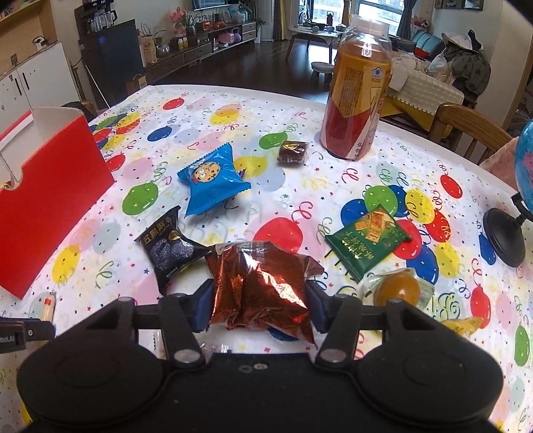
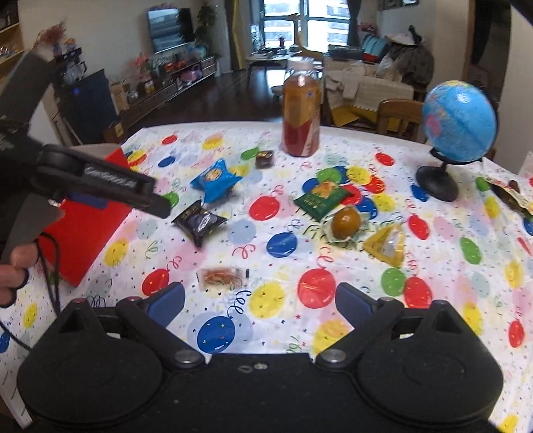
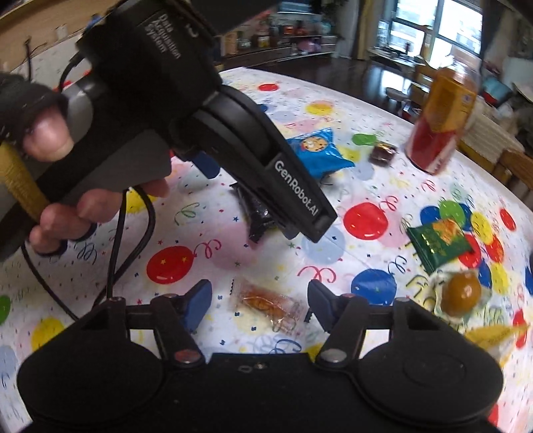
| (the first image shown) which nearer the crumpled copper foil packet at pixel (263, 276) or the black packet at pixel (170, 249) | crumpled copper foil packet |
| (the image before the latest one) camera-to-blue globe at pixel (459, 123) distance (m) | 0.245 |
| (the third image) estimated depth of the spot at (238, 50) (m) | 2.158 |
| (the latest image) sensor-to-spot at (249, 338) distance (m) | 0.159 |
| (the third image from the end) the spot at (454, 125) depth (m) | 0.484 |
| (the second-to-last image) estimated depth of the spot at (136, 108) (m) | 2.254 |
